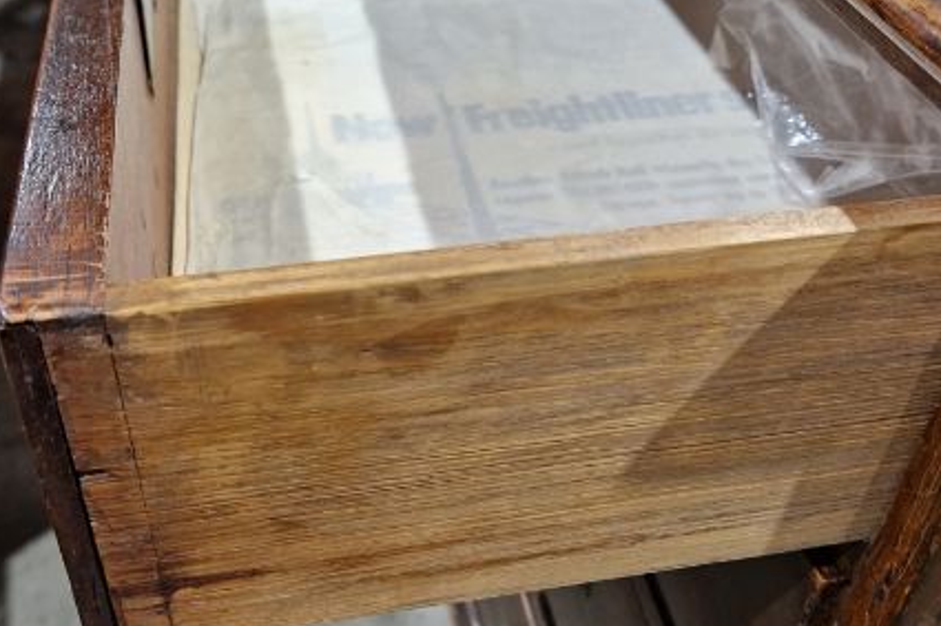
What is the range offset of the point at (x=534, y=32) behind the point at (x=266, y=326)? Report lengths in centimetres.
37.2 centimeters
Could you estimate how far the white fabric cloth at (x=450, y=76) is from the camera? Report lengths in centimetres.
86.7 centimeters
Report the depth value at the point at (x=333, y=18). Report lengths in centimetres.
91.0 centimeters
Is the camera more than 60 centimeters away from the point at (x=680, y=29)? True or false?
true
